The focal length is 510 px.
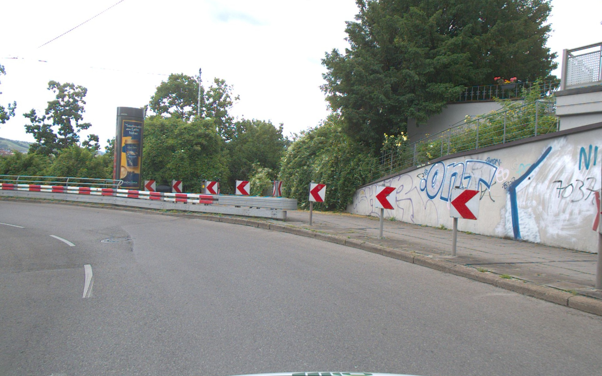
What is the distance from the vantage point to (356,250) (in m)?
10.8

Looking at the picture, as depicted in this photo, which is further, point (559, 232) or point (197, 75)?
point (197, 75)

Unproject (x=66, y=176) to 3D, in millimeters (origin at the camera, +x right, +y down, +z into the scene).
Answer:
(-15230, -533, 32210)

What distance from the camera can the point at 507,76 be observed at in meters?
21.8

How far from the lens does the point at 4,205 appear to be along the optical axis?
2505 centimetres

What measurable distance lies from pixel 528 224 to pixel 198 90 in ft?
113

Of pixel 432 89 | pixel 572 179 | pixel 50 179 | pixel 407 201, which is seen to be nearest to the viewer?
pixel 572 179

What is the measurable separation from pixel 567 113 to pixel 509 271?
5950mm

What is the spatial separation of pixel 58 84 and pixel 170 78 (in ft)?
28.2

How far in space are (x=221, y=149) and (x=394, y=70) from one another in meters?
18.9

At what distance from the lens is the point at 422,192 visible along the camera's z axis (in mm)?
16362

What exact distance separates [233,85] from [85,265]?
3825 centimetres

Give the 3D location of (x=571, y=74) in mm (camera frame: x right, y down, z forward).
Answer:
(6447, -2560, 12296)

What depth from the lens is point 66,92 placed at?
38.4 metres

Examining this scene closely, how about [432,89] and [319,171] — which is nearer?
[432,89]

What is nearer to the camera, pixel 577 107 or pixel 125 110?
pixel 577 107

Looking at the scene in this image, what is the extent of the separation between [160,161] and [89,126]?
12.1 metres

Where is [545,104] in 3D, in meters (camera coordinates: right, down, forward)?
(7.28, -2.35, 15.41)

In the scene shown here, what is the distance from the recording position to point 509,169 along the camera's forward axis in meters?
13.0

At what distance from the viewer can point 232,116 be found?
159ft

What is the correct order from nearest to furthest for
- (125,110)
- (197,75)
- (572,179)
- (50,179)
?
(572,179) → (125,110) → (50,179) → (197,75)

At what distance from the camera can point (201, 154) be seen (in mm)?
33533

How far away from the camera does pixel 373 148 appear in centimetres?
2299
